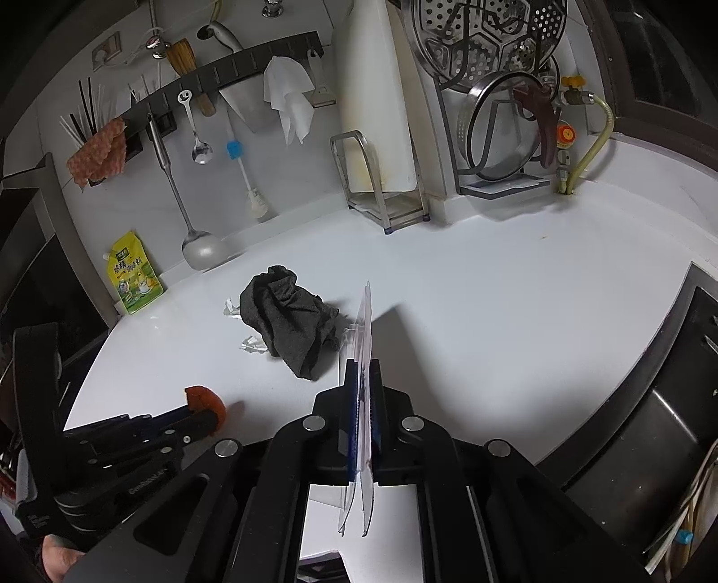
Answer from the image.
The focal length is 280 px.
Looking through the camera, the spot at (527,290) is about 9.3in away.
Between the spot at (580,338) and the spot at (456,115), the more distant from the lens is the spot at (456,115).
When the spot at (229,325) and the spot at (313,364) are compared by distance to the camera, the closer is the spot at (313,364).
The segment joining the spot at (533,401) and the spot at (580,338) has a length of 3.1in.
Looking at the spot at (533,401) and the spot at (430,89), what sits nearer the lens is the spot at (533,401).
